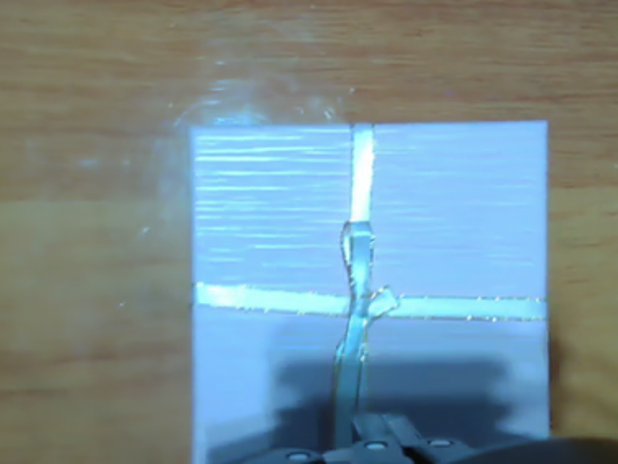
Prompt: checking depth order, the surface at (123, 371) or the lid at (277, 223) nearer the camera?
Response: The lid at (277, 223), by the look of it.

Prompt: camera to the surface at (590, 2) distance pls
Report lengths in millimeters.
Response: 403 mm, roughly.

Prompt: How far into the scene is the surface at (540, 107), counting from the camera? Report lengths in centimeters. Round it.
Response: It's about 40 cm away.

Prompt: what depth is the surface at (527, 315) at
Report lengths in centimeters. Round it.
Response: Looks like 32 cm.

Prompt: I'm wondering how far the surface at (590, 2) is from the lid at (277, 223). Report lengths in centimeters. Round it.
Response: Roughly 22 cm.

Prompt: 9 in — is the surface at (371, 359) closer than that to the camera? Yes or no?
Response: no

